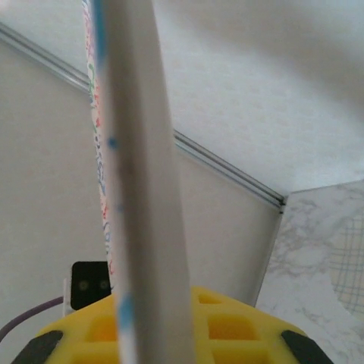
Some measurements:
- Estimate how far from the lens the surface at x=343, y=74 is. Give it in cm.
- 46.8 centimeters
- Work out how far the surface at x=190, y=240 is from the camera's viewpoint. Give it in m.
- 0.856 meters
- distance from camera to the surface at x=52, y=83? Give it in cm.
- 76.7 centimeters
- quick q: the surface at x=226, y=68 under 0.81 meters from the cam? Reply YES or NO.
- YES
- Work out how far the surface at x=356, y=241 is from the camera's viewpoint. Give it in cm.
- 63.2 centimeters
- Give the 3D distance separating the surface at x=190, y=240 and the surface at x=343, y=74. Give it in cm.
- 56.1 centimeters
